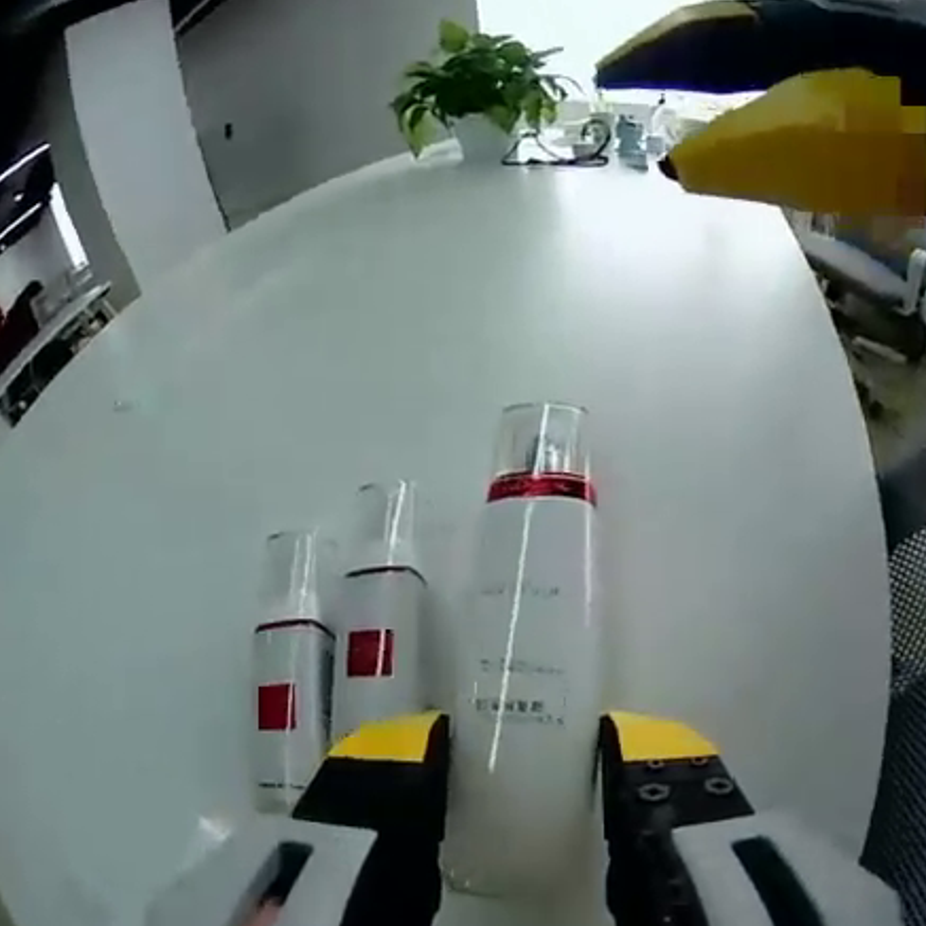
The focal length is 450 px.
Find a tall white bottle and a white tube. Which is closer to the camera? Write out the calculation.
Tall white bottle: at (530, 672), depth ≈ 10.7 cm
White tube: at (384, 583), depth ≈ 14.2 cm
Compare the depths: 10.7 < 14.2
Closer to the camera: tall white bottle
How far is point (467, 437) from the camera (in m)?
0.219
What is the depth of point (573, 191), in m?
0.520
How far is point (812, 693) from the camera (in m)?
0.128
